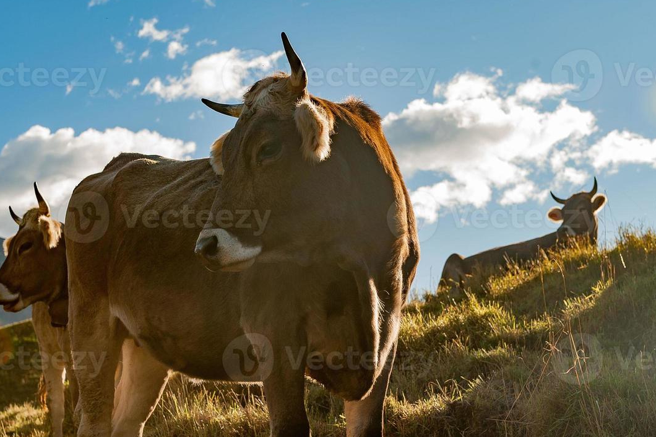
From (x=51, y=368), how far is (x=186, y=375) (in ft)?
19.8

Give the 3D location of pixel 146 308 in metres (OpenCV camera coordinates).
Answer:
(-1.30, 0.64, 4.68)

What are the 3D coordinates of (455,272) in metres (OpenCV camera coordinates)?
(3.06, 1.31, 16.21)

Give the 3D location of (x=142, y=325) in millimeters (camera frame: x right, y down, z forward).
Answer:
(-1361, 783, 4768)

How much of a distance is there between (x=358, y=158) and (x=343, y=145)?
118 millimetres

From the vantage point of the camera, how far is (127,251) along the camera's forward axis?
505 cm

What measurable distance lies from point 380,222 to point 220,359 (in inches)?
54.9

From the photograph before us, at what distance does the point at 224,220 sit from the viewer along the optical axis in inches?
142

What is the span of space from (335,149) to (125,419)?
317cm

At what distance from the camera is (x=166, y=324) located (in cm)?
451

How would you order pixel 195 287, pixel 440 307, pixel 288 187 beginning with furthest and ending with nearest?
1. pixel 440 307
2. pixel 195 287
3. pixel 288 187

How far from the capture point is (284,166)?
3.70 meters

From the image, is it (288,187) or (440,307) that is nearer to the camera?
(288,187)

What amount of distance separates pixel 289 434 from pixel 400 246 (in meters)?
1.27

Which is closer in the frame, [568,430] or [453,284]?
[568,430]

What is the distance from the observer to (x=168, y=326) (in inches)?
177

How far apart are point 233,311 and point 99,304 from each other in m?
1.75

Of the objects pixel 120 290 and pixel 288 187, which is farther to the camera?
pixel 120 290

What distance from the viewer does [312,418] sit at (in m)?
6.35

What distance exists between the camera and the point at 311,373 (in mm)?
3941

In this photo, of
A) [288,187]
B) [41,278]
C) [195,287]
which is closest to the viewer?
[288,187]

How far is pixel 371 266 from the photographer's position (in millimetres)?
3918

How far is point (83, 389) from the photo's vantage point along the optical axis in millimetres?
5234
